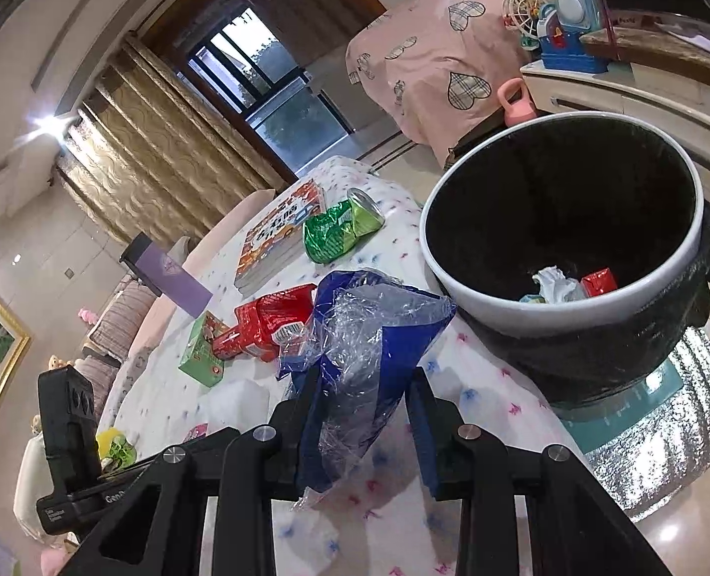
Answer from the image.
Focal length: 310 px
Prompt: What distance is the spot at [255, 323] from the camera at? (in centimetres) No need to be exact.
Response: The spot at [255, 323] sits about 25 centimetres away.

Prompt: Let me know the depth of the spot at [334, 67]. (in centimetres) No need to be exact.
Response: It's roughly 283 centimetres from the lens.

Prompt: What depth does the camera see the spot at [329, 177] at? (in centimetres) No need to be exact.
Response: It's 56 centimetres away.

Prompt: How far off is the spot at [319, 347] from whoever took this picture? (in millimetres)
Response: 117 millimetres.

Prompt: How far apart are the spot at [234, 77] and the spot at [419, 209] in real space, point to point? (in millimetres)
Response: Roughly 3940 millimetres.

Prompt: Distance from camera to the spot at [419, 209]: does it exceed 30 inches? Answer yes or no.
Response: No

